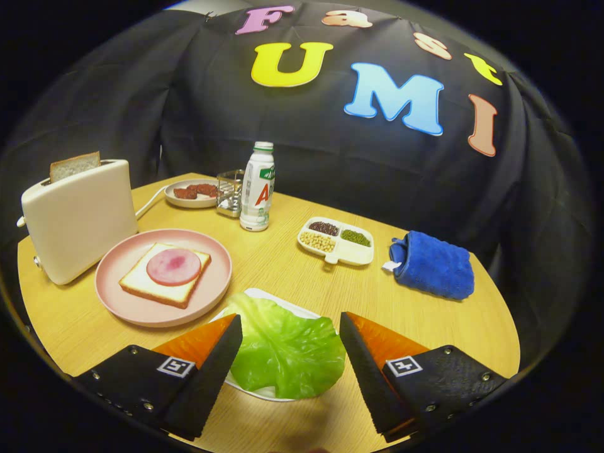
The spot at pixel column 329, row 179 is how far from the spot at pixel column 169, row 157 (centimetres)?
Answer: Just about 77.4 cm.
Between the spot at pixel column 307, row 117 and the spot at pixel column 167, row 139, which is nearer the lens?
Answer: It looks like the spot at pixel column 307, row 117 is nearer.
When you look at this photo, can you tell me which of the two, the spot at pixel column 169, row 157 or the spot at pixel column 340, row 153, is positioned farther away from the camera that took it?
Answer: The spot at pixel column 169, row 157.
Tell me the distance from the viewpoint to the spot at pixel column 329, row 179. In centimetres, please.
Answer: Maybe 68.1 cm.
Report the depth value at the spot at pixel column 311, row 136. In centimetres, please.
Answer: The spot at pixel column 311, row 136 sits about 60.5 cm away.
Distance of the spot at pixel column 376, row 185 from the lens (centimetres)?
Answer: Approximately 64.1 cm.
